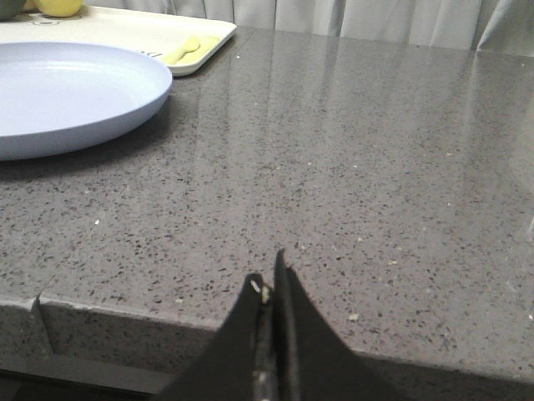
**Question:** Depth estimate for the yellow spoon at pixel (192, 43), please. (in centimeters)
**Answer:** 54.8

